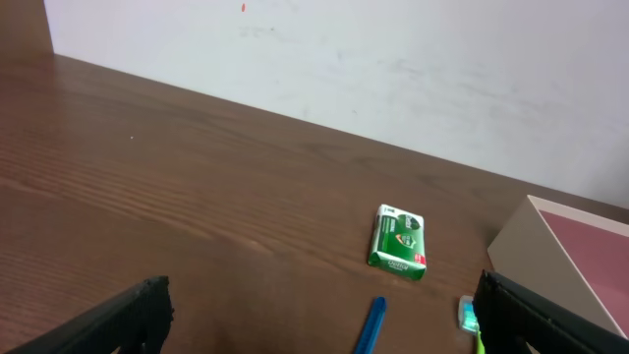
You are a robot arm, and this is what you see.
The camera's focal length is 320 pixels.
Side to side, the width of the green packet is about 2.2 inches.
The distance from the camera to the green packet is 12.9 inches.
